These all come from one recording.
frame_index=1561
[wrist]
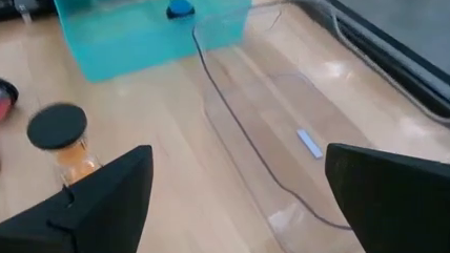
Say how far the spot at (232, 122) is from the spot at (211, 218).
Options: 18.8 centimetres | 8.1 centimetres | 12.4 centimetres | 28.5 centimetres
12.4 centimetres
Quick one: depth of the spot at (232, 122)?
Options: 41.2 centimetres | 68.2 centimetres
41.2 centimetres
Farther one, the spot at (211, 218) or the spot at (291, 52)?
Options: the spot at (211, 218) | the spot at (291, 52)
the spot at (291, 52)
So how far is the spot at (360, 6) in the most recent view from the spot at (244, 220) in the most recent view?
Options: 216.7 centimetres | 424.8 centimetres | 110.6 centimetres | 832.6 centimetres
216.7 centimetres
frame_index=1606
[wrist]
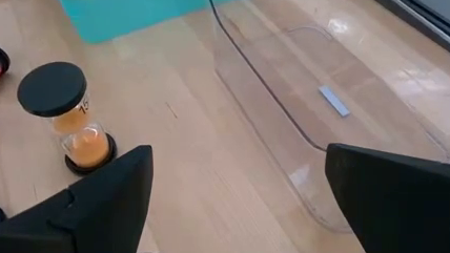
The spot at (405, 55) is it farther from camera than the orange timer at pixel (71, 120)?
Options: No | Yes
Yes
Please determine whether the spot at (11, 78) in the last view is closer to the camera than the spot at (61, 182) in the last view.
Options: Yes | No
No
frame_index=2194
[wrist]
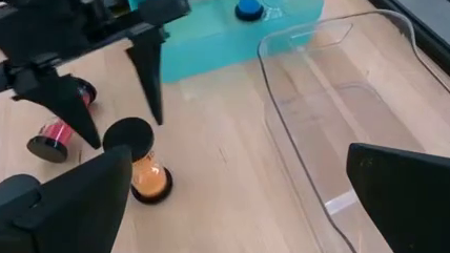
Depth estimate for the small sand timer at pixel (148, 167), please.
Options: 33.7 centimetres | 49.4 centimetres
33.7 centimetres
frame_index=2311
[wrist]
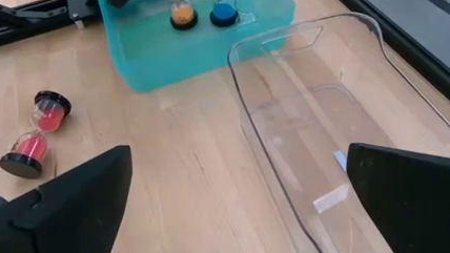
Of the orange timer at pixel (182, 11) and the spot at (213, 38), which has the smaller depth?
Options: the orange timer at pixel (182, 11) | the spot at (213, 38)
the spot at (213, 38)
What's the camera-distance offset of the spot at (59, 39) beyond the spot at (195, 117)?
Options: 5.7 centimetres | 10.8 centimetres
10.8 centimetres
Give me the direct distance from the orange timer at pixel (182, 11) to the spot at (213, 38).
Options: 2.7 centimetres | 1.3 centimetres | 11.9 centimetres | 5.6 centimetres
11.9 centimetres
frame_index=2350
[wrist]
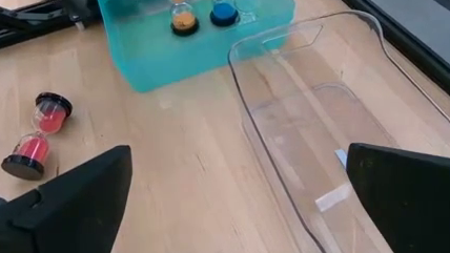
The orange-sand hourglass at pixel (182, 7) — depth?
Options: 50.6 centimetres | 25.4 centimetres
50.6 centimetres
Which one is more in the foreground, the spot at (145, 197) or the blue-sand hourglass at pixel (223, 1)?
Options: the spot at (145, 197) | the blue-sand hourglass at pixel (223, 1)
the spot at (145, 197)
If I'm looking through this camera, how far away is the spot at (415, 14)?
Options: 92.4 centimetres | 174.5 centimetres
174.5 centimetres
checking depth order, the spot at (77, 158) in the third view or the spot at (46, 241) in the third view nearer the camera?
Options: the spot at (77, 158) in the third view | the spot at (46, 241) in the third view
the spot at (46, 241) in the third view
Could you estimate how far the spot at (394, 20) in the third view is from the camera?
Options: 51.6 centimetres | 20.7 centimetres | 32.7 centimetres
51.6 centimetres
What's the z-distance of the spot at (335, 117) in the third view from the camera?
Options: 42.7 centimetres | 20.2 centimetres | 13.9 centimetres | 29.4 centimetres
42.7 centimetres
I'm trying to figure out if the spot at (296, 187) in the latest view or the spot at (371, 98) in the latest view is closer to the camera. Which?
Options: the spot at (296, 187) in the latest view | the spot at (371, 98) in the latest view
the spot at (296, 187) in the latest view
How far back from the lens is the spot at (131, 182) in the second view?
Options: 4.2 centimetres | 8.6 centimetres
8.6 centimetres
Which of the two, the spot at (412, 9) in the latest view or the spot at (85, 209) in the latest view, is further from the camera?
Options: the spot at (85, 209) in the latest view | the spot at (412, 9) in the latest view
the spot at (412, 9) in the latest view
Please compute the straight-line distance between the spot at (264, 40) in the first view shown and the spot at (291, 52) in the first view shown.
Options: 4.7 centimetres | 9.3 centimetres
4.7 centimetres
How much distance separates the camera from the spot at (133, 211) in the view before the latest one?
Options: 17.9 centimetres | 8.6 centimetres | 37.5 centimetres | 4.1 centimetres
37.5 centimetres
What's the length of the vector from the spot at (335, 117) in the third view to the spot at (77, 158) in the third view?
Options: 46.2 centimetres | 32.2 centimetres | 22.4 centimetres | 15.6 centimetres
32.2 centimetres
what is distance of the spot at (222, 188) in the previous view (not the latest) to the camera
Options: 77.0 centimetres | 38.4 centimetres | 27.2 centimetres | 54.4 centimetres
38.4 centimetres
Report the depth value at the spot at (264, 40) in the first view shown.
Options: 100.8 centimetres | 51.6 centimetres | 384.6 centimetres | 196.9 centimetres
51.6 centimetres
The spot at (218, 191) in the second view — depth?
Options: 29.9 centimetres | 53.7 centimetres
29.9 centimetres
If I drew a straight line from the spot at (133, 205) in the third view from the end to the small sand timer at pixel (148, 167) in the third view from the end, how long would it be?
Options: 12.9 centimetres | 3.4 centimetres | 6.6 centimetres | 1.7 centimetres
6.6 centimetres
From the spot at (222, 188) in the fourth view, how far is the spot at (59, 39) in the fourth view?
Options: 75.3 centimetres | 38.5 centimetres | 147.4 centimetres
38.5 centimetres
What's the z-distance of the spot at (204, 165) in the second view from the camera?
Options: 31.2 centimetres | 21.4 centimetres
31.2 centimetres
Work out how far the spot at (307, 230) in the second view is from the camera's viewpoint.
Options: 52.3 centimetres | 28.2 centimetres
28.2 centimetres
